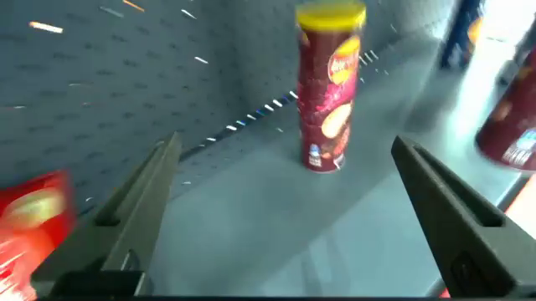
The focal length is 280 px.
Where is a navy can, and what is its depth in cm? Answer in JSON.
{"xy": [458, 49], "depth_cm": 46.1}
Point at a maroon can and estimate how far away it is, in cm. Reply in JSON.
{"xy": [330, 22], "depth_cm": 22.3}
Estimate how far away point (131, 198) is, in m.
0.086
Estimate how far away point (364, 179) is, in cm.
35.6
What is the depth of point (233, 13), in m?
0.263
